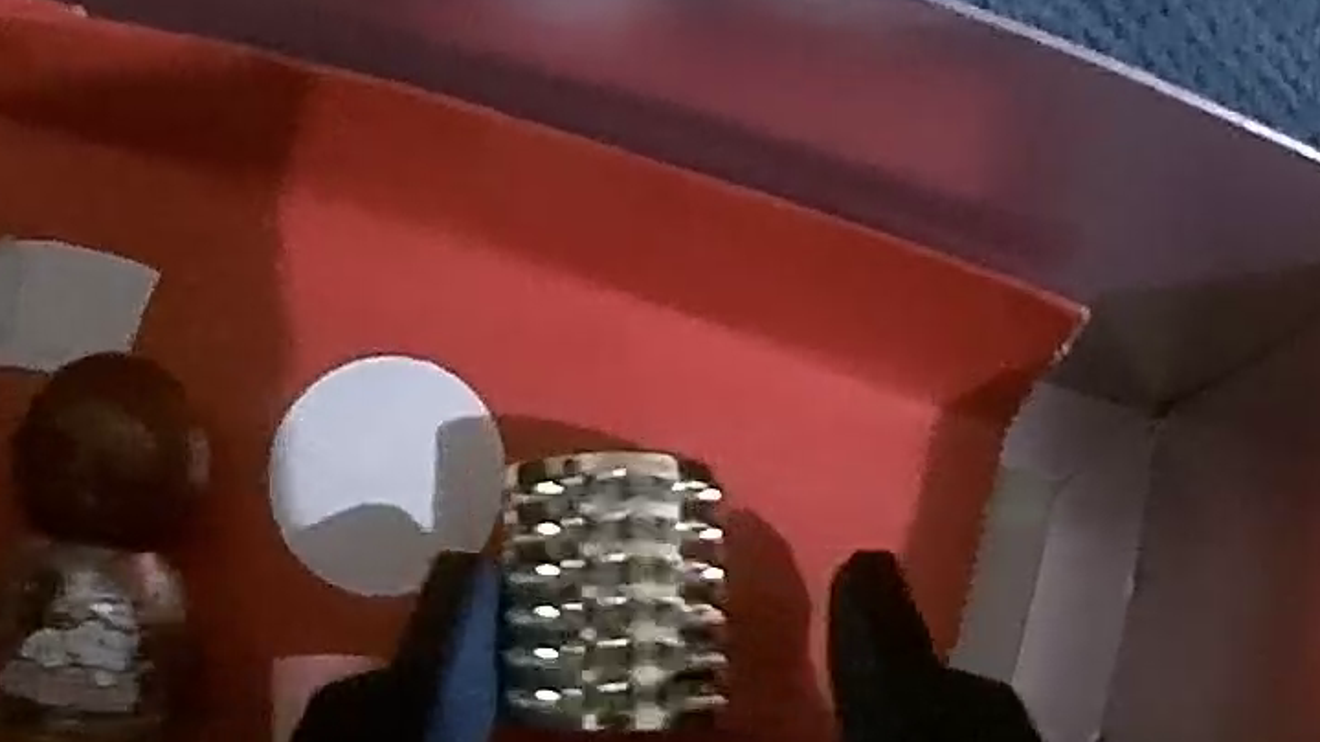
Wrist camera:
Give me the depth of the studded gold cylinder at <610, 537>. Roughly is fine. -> 5 inches
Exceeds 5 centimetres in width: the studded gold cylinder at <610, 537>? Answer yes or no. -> No
